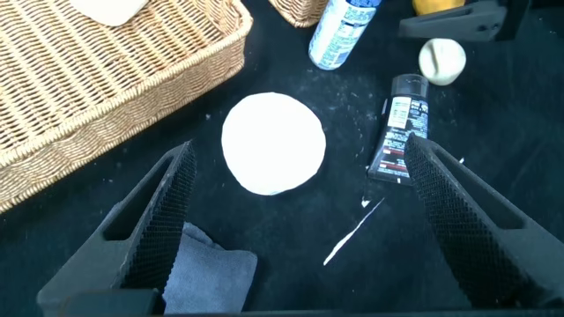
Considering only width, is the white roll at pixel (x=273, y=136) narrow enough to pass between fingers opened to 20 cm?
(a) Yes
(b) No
a
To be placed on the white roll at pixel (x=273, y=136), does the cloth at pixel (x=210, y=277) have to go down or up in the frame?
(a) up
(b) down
a
